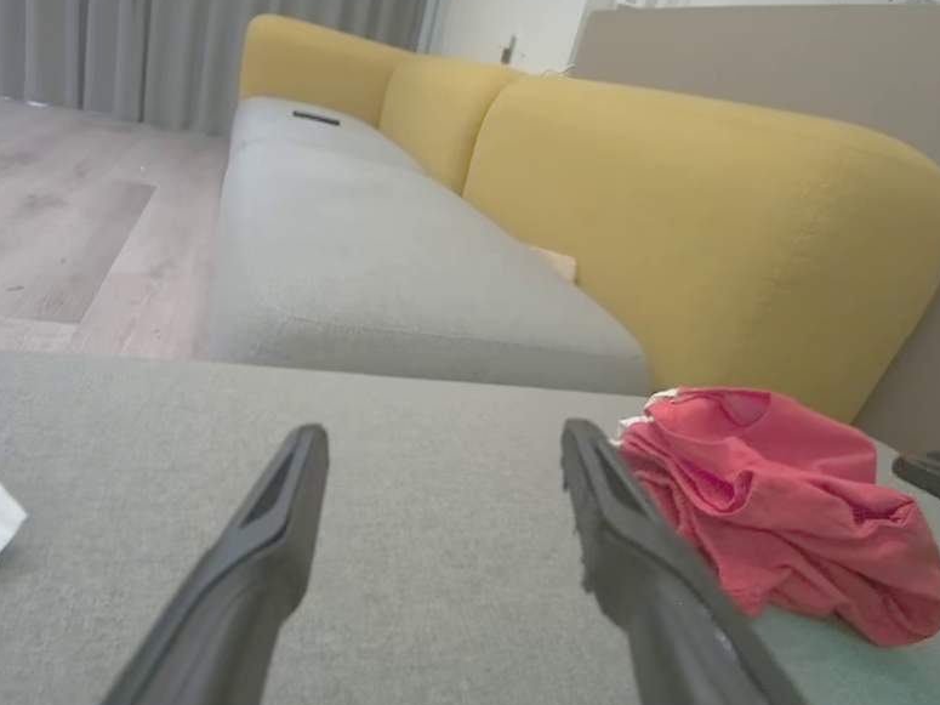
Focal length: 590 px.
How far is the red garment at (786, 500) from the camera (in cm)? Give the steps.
Real size ≈ 17.0 cm
Edges: (696, 389), (903, 643)
Apparent size = sqrt((903 - 696)^2 + (643 - 389)^2) = 328 px
Depth = focal length * real size / apparent size = 590 * 17.0 / 328 = 30.6 cm
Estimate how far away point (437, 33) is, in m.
3.102
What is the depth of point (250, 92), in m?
2.651
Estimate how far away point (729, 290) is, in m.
0.767
